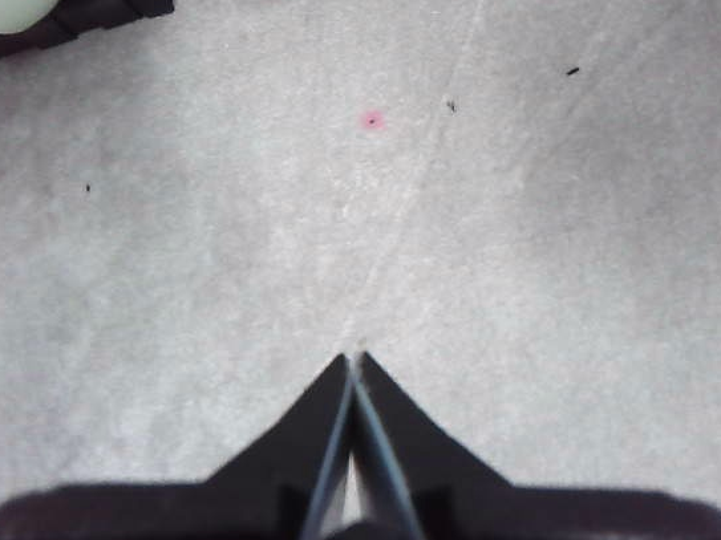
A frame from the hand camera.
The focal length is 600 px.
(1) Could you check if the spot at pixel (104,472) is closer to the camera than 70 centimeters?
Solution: Yes
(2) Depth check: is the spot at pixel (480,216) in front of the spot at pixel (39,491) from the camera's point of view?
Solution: Yes
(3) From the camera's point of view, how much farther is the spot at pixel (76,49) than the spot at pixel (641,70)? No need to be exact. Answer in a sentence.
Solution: Seen from the camera, the spot at pixel (76,49) lies further off than the spot at pixel (641,70) by about 8 centimeters.
